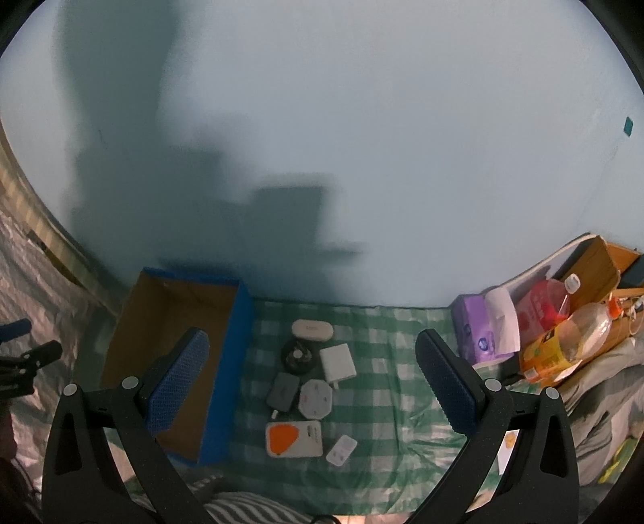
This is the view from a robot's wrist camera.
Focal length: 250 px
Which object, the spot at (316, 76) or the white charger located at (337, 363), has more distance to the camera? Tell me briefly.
Farther: the white charger located at (337, 363)
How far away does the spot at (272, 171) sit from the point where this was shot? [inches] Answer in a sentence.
It's 10.6in away.
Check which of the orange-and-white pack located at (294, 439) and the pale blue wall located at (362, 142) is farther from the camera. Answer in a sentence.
That's the orange-and-white pack.
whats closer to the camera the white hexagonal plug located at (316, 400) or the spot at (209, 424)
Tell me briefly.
Should be the spot at (209, 424).
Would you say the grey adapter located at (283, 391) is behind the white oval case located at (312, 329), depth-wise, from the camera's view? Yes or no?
no
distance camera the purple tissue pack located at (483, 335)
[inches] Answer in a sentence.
It's about 14.0in away.
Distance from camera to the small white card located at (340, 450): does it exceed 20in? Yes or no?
no
